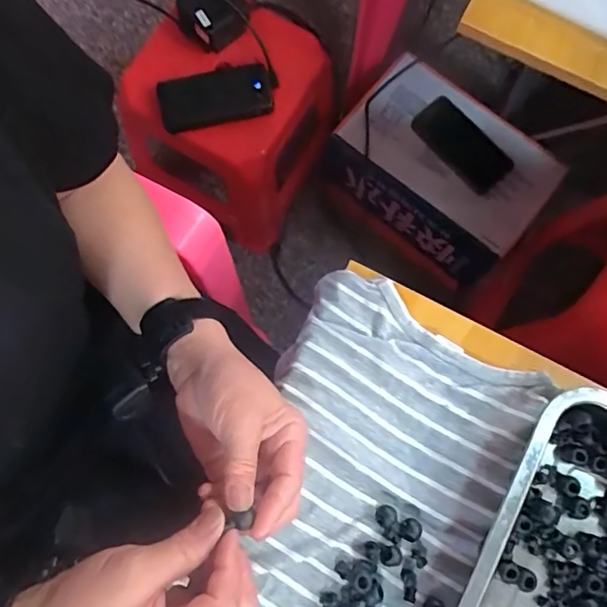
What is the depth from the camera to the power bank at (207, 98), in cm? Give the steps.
Edges: (159, 108), (271, 85)
Physical span across the line of sight ≈ 15.8 cm
Span in the image = sqrt((271 - 159)^2 + (108 - 85)^2) = 114 px
Focal length ≈ 520 px
Distance from the camera = focal length * physical span / span in the image = 520 * 15.8 / 114 = 72.1 cm
